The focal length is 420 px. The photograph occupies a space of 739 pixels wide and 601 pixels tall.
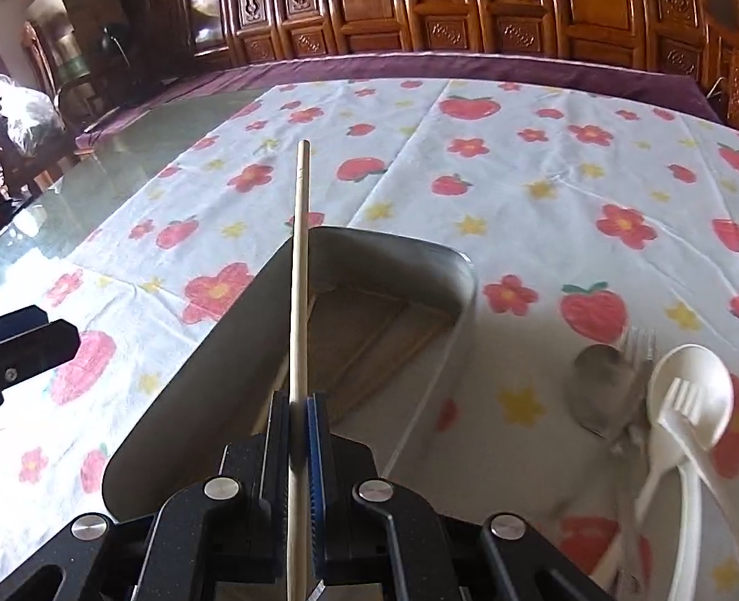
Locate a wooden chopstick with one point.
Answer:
(298,286)

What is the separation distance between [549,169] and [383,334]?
0.810 feet

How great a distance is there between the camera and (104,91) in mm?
1343

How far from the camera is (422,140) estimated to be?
446 mm

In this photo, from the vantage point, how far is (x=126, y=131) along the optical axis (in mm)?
754

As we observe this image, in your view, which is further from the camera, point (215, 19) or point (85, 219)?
point (215, 19)

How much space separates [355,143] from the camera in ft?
1.528

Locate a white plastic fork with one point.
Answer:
[668,437]

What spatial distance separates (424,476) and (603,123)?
0.461 metres

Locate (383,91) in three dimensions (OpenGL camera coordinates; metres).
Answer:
(0.030, 0.311, -0.580)

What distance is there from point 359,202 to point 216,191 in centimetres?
17.9

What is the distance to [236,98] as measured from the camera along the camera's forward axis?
2.323ft

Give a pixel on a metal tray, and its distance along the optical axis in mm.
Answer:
(190,382), 209 mm

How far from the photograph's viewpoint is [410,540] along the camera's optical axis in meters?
0.067

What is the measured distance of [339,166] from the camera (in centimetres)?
43.2

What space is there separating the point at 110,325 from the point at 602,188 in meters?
0.463

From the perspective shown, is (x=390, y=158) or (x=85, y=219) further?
(x=85, y=219)

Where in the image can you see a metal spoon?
(603, 382)

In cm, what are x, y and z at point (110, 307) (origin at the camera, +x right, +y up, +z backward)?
(-23.5, -0.6, -33.5)

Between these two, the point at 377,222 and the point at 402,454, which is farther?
the point at 377,222

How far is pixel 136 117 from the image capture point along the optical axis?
1201 millimetres

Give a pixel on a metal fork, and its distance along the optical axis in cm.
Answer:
(637, 348), 22.8 cm
